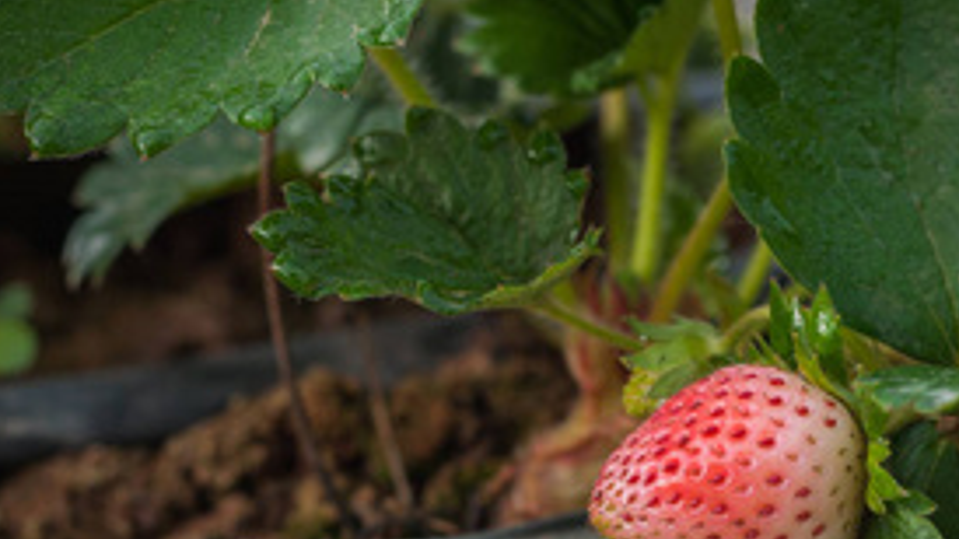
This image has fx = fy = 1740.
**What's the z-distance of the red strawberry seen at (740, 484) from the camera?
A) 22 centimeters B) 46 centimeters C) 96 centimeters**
A) 22 centimeters

